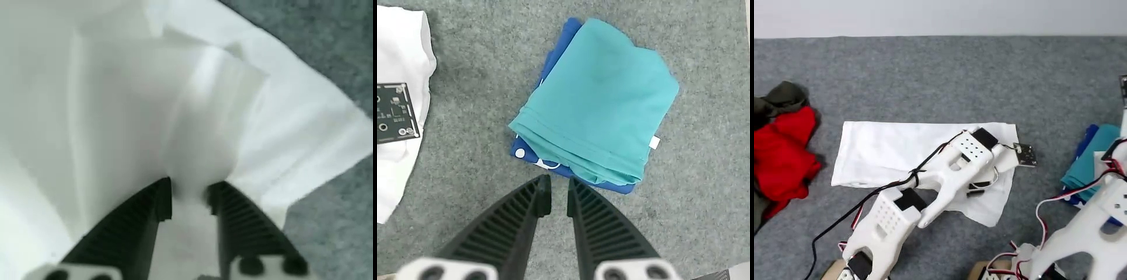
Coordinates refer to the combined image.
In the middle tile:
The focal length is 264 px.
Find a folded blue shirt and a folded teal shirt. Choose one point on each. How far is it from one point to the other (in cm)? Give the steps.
Folded blue shirt: at (546, 158), depth ≈ 27.4 cm
Folded teal shirt: at (598, 117), depth ≈ 28.1 cm
Gap across the image ≈ 7.0 cm
Depth gap = 28.1 - 27.4 = 0.7 cm
Straight-line distance = √(gap across the image² + depth gap²) = √(7.0² + 0.7²) = 7.0 cm
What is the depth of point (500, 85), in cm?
29.1
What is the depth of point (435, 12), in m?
0.273
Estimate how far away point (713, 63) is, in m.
0.375
